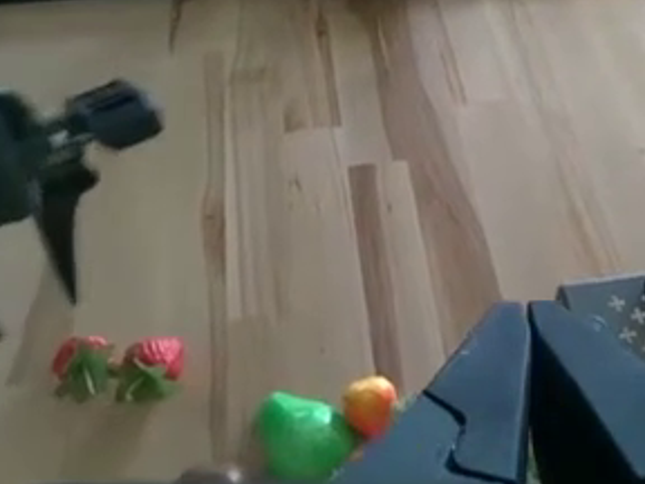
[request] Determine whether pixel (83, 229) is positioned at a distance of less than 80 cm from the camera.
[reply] Yes
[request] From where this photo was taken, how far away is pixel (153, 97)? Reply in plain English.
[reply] 59.3 cm, roughly.
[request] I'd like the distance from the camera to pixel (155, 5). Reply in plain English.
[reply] Its depth is about 65.4 cm.
